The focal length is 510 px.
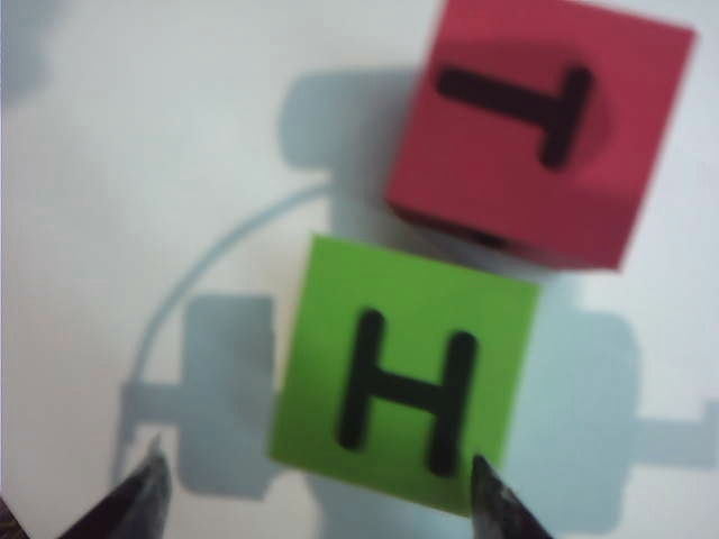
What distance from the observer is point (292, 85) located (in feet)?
0.543

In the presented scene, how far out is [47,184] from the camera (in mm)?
179

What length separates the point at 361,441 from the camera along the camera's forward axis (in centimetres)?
11.4

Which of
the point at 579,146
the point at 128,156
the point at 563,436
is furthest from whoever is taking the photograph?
the point at 128,156

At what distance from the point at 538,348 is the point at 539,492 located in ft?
0.142

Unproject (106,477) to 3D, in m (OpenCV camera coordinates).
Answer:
(-0.089, 0.072, 0.176)

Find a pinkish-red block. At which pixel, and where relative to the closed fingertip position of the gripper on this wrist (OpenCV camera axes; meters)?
(539,128), offset (0.045, -0.066, 0.011)

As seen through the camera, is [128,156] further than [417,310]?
Yes

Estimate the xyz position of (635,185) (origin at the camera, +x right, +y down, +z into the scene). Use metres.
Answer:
(0.055, -0.017, 0.104)

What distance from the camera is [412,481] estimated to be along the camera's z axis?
11.2 centimetres

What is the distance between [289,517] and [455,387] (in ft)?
0.294

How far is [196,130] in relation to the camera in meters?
0.171

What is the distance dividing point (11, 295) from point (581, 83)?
192 millimetres

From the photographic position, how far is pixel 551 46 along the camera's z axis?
0.348 ft

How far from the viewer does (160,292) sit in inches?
6.82

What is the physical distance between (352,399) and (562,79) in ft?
0.267

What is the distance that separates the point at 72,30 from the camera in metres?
0.177

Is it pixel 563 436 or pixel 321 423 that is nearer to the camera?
pixel 321 423
